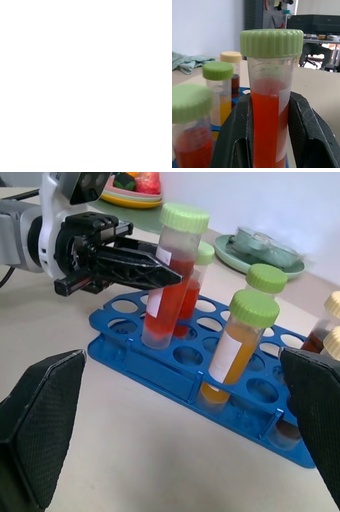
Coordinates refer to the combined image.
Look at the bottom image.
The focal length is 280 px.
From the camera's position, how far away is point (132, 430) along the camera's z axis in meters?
0.24

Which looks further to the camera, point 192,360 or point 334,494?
point 192,360

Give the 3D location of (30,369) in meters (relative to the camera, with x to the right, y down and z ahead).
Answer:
(-0.038, 0.007, 0.075)

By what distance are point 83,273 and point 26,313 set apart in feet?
0.46

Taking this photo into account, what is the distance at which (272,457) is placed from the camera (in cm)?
24.7

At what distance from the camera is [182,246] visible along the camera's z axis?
0.20 m

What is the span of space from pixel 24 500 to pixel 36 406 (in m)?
0.02

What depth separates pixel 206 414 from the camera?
0.26 meters

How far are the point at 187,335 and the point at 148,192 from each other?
0.60 metres

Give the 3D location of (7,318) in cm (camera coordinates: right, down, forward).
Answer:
(-18.4, -2.7, 30.9)

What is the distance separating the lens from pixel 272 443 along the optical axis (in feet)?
0.81

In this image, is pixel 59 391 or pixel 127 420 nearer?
pixel 59 391

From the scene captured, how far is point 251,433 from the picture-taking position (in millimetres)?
252

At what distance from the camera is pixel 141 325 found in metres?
0.28

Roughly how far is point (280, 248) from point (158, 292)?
0.41 meters

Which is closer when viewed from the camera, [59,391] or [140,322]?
[59,391]

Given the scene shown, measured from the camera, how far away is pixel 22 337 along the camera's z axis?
0.29 meters
